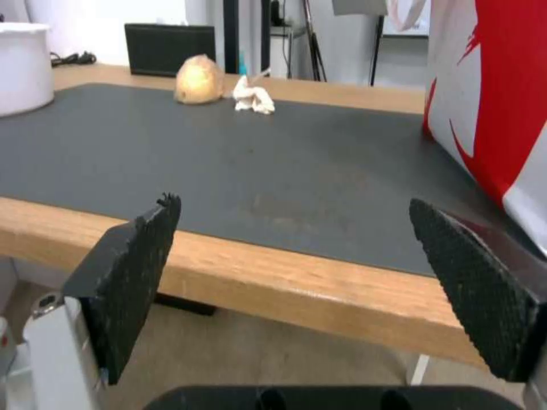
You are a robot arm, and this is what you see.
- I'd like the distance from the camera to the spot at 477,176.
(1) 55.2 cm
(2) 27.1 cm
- 2
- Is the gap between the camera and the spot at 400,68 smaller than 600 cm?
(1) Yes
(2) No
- 1
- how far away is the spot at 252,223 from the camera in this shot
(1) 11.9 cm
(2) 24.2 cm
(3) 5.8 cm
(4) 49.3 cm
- 2
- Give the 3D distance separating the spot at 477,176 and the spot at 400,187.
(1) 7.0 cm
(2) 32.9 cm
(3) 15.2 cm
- 1
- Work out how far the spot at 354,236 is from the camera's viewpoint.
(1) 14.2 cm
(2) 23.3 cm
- 2
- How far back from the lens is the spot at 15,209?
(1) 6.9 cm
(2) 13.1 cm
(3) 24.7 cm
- 3
